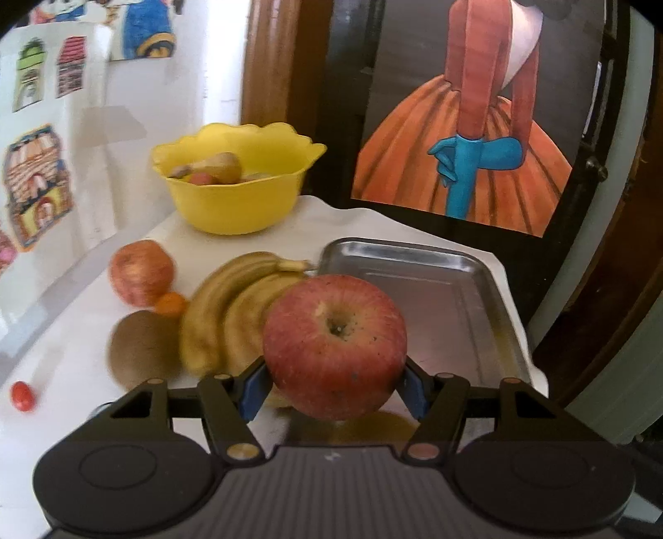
Q1. Splitting the image with a vertical line between the brown kiwi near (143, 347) and the red apple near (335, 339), is the brown kiwi in the right or left part? Format: JSON
A1. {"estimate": "left"}

Q2. Which direction should the small round fruit near (141, 270) be nudged, right or left, to bring it sideways toward the red apple in the picture? Format: JSON
A2. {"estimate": "right"}

Q3. With depth measured from the camera, does `depth(the brown kiwi) > depth(the red apple)` hold? Format: JSON
A3. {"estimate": "yes"}

Q4. Towing the red apple and the brown kiwi away from the lens together, is the red apple the trailing one? Format: JSON
A4. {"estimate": "yes"}

Q5. Where, left or right, would the brown kiwi be in a top-bottom flipped copy of the picture? Format: JSON
A5. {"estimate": "left"}

Q6. Were the small round fruit near (141, 270) exchanged with an item placed at the very middle of the picture, in which direction, left or right, would the small round fruit near (141, 270) be carried? Format: JSON
A6. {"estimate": "right"}

